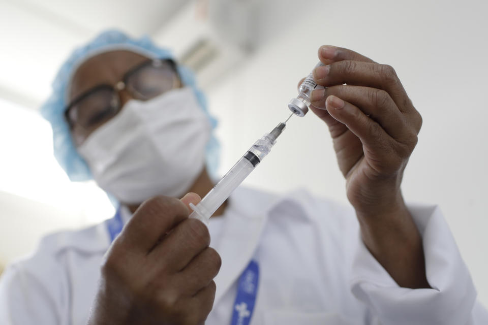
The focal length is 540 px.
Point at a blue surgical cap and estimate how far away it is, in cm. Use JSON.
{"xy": [61, 98], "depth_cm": 70.0}
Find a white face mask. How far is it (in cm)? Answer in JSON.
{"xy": [150, 148], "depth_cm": 58.5}
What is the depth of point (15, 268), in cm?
53.0
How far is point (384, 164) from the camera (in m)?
0.389
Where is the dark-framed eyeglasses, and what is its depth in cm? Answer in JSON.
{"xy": [110, 97], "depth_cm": 63.0}
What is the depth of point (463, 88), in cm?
52.3
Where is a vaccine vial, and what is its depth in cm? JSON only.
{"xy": [304, 94], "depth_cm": 39.8}
